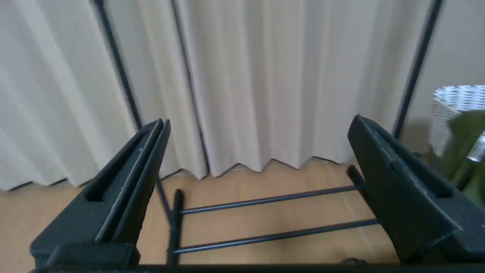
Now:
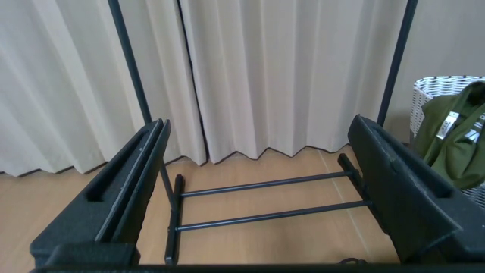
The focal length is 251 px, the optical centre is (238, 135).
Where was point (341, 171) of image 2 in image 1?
[351, 184]
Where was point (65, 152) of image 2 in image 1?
[58, 164]
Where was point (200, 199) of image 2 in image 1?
[201, 217]
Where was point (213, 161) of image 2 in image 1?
[214, 175]
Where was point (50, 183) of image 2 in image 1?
[42, 199]
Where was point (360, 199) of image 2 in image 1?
[373, 216]
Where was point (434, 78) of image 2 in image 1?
[455, 87]
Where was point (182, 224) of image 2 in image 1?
[181, 246]
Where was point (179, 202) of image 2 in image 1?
[179, 221]
